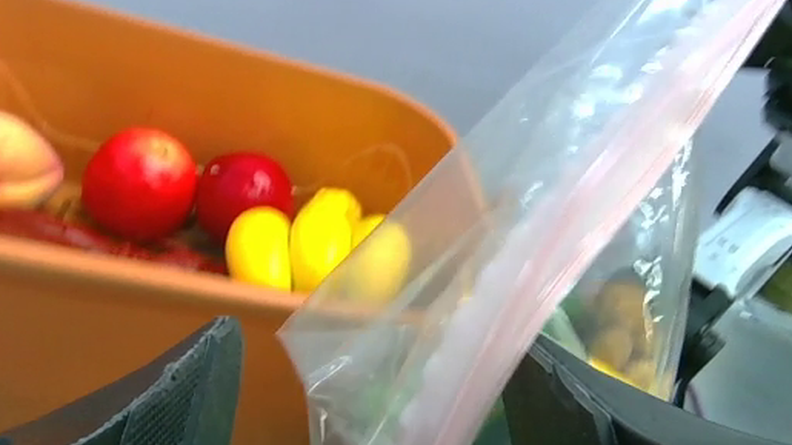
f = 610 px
Gripper tips nearest to the orange tub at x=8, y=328 or the red apple at x=142, y=174?
Given the orange tub and the red apple at x=142, y=174, the closer one to the gripper is the orange tub.
